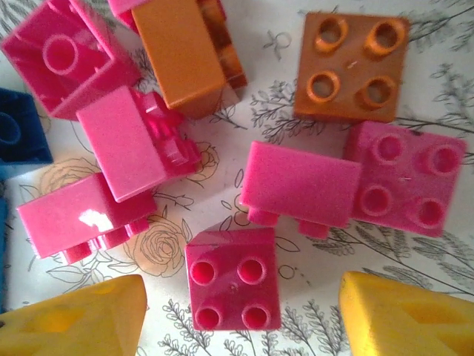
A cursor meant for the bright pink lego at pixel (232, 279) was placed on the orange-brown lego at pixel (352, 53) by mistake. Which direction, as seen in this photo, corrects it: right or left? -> left
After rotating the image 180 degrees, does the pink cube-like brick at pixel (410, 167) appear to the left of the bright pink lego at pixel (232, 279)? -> yes
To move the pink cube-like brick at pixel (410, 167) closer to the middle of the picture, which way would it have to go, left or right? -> left
